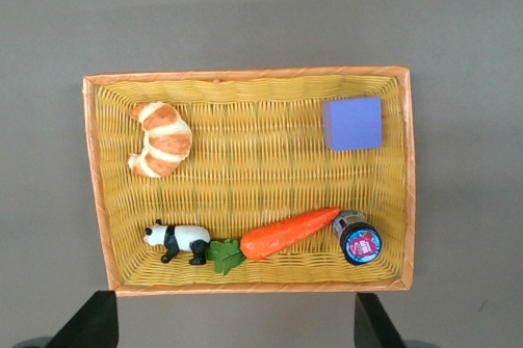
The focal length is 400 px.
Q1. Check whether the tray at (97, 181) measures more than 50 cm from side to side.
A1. no

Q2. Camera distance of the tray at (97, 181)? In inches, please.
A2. Its depth is about 19.6 in.

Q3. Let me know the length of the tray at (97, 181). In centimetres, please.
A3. Best guess, 39.9 cm.

